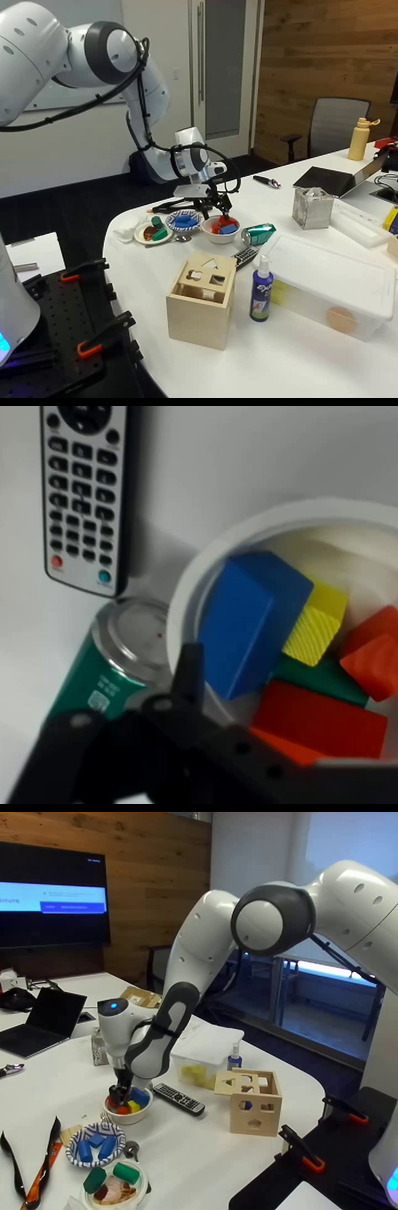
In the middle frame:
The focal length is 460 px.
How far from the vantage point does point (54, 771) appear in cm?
9.4

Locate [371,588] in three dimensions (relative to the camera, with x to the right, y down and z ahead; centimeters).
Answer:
(8.6, -0.8, 22.0)

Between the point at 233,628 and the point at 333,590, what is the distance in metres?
0.064

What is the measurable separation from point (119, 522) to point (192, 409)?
6.5cm

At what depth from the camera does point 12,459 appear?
0.272 metres

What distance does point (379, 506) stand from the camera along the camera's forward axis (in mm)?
171

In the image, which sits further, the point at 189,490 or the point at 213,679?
the point at 189,490

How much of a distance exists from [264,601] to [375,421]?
9.6cm

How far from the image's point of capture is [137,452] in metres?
0.231

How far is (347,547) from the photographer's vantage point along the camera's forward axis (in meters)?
0.211

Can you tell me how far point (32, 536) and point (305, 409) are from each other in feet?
0.589

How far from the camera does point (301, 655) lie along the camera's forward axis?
209 mm

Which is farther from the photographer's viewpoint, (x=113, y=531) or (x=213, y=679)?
(x=113, y=531)

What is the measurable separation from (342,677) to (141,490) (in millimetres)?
142

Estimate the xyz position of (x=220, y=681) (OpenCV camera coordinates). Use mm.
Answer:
(9, 31, 187)

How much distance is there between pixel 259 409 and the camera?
209 mm

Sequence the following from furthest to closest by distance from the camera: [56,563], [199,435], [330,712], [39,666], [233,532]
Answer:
1. [39,666]
2. [56,563]
3. [199,435]
4. [330,712]
5. [233,532]

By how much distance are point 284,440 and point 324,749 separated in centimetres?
14.0

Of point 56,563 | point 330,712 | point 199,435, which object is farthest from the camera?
point 56,563

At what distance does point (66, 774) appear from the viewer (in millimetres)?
92

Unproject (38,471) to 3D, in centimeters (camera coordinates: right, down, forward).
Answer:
(-9.0, -7.5, 26.9)

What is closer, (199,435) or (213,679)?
(213,679)

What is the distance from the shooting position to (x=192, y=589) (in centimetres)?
18.5
